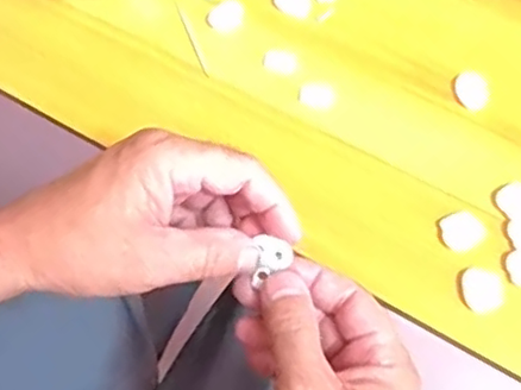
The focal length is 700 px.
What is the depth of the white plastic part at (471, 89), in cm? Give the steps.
Edges: (472, 71), (472, 111)
Real size ≈ 2.5 cm
Size in the image = 111 - 71 = 40 px
Depth = focal length * real size / size in the image = 700 * 2.5 / 40 = 43.8 cm
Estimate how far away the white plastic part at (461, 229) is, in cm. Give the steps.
Edges: (437, 231), (486, 231)
Real size ≈ 2.8 cm
Size in the image = 486 - 437 = 49 px
Depth = focal length * real size / size in the image = 700 * 2.8 / 49 = 40.0 cm
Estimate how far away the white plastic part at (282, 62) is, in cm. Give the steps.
Edges: (263, 58), (298, 66)
Real size ≈ 2.3 cm
Size in the image = sqrt((298 - 263)^2 + (66 - 58)^2) = 36 px
Depth = focal length * real size / size in the image = 700 * 2.3 / 36 = 44.7 cm
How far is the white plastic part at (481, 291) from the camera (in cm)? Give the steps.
Edges: (481, 268), (481, 314)
Real size ≈ 2.5 cm
Size in the image = 314 - 268 = 46 px
Depth = focal length * real size / size in the image = 700 * 2.5 / 46 = 38.0 cm
